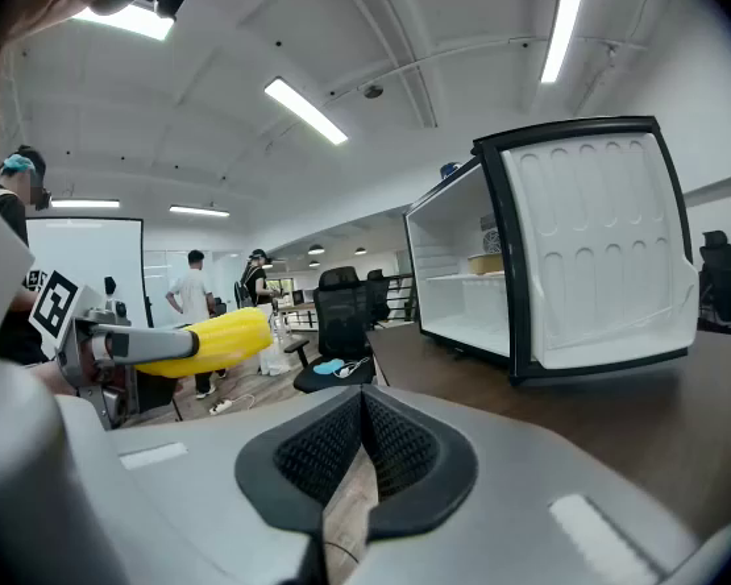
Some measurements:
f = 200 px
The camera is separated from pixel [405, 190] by 321 cm.
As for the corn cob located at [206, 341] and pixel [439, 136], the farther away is pixel [439, 136].
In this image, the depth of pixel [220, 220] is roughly 444 cm.
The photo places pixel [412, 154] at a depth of 301 cm.
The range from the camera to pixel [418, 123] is 279 cm.
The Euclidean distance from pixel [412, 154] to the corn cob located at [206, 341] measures 390 cm.
